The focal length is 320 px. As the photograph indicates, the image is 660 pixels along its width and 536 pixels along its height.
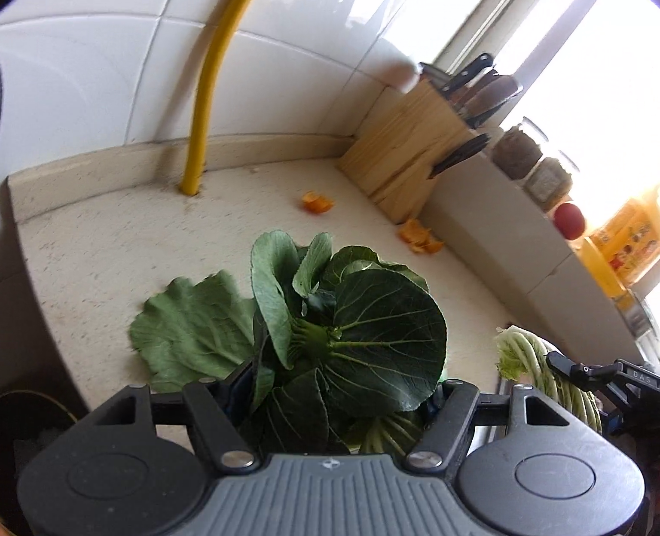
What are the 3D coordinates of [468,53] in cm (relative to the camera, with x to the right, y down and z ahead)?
(29.0, -46.0, 53.2)

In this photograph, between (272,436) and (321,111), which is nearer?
(272,436)

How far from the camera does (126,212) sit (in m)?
0.25

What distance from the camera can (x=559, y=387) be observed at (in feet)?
0.87

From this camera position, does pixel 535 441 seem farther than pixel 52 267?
No

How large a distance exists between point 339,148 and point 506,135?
309mm

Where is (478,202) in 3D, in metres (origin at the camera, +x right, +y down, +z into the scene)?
(0.257, -0.117, 0.518)

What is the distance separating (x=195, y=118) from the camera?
267 mm

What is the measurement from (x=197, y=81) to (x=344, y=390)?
0.30 m

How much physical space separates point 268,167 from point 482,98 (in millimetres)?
313

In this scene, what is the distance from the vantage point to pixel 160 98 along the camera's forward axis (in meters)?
0.24

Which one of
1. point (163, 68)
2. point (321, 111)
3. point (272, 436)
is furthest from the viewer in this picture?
point (321, 111)

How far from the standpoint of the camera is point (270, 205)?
1.204 feet

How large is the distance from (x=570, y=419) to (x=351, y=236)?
353mm

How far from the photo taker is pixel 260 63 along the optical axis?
0.30 meters

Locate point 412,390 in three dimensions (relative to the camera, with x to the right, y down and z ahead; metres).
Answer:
(0.028, 0.040, 0.101)

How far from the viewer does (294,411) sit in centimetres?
10.0

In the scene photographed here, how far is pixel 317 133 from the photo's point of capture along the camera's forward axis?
50.1 cm

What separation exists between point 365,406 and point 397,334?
2.7 cm

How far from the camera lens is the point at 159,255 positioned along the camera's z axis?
0.24 meters

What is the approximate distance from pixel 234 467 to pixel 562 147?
720 millimetres

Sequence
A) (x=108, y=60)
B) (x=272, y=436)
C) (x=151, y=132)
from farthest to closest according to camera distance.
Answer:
(x=151, y=132) > (x=108, y=60) > (x=272, y=436)

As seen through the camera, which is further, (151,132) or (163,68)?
(151,132)
